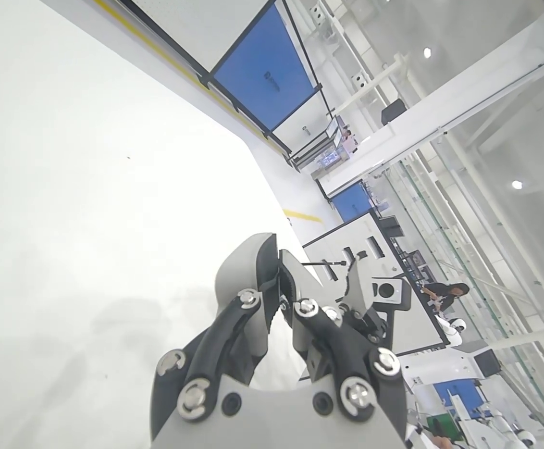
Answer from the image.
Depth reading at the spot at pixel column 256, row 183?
approximately 58.7 cm

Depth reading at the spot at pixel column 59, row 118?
approximately 23.2 cm

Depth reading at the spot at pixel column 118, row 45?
approximately 141.7 cm

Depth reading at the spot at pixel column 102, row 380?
approximately 14.3 cm

